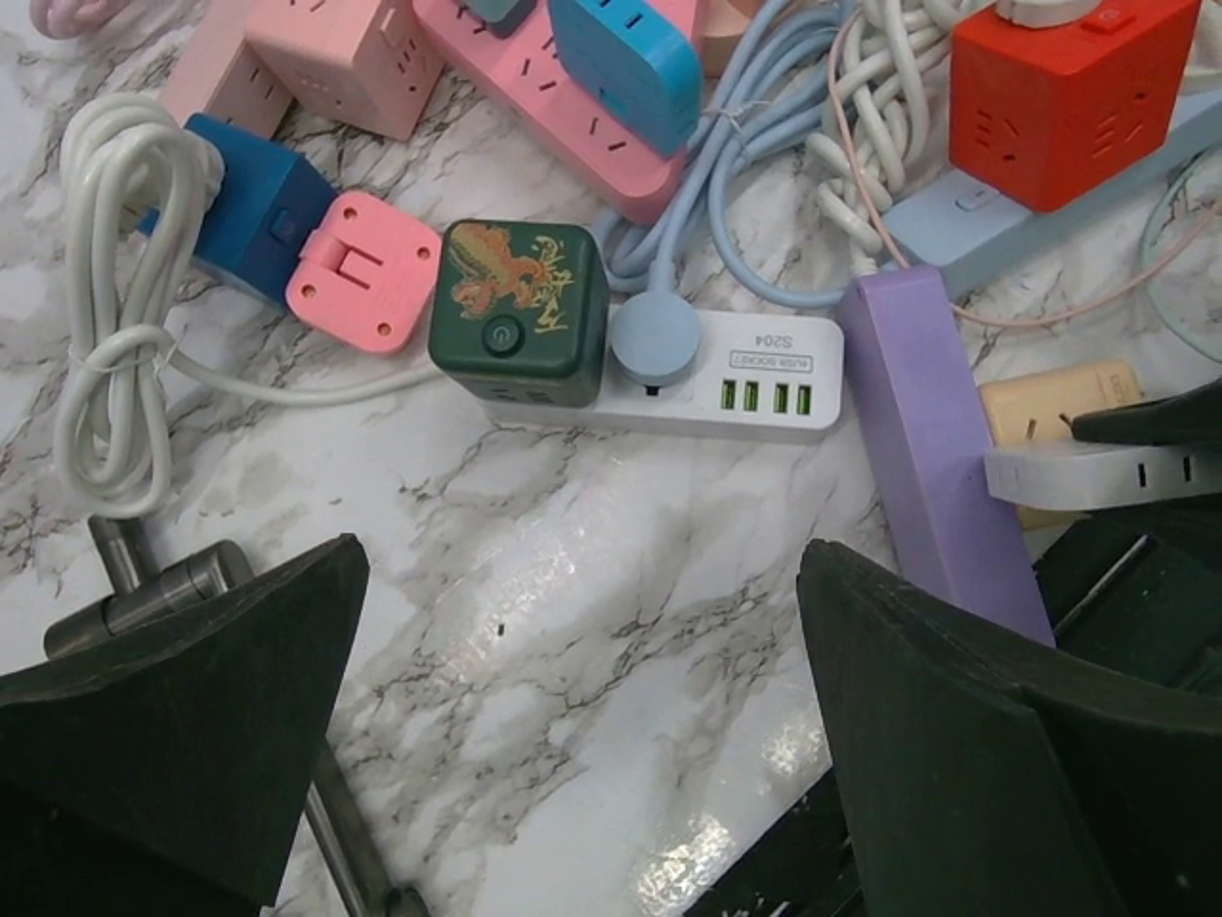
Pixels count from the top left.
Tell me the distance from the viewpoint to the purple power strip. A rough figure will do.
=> approximately 270 mm
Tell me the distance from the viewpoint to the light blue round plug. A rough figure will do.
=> approximately 300 mm
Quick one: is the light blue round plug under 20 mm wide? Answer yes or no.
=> no
